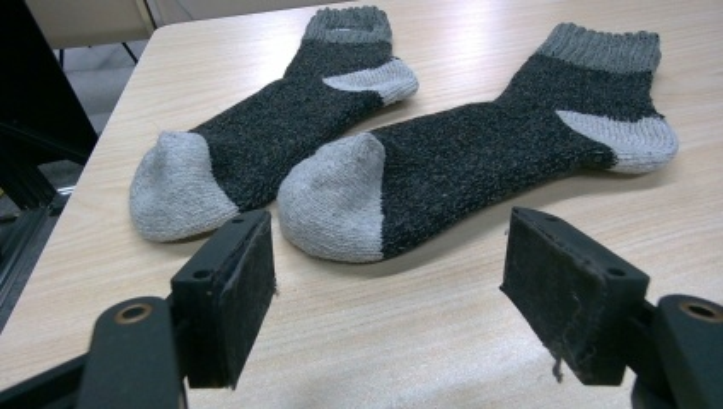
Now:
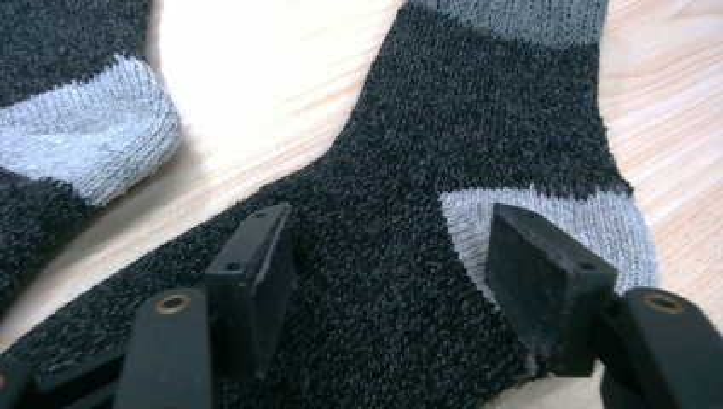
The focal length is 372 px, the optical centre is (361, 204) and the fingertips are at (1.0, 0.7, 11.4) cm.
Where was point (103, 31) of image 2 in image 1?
[378, 54]
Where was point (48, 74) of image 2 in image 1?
[354, 66]
